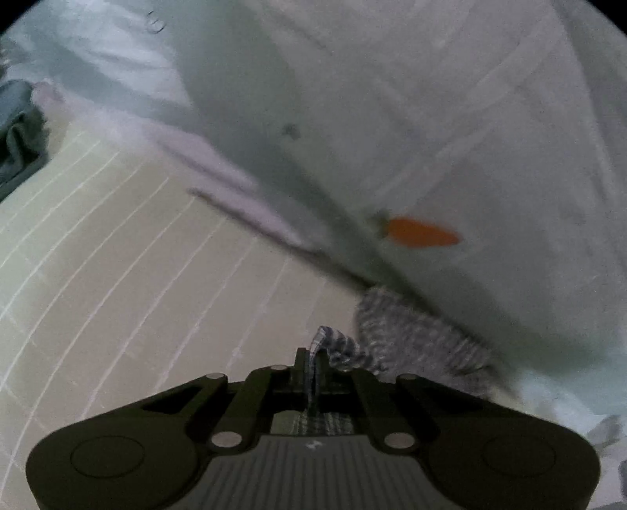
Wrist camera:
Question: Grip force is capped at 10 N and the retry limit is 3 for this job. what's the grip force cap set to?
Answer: The grip force cap is 10 N.

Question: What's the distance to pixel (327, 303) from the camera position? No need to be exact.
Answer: Approx. 293 millimeters.

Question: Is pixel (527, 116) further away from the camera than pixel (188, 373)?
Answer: No.

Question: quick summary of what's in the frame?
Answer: A dark gripper is at a grey checked cloth on a pale lined surface, with a whitish translucent sheet bearing an orange carrot-shaped print behind it and a dark cloth at the left edge.

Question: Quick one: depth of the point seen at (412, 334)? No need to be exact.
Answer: Approx. 279 millimeters.

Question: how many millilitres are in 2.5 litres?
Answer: 2.5 litres is 2500 millilitres.

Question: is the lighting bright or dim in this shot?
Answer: It's fairly dim, with muted colours.

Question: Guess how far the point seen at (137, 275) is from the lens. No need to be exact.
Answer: Approx. 216 millimeters.

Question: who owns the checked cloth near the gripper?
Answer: Can't tell who owns it from the photo.

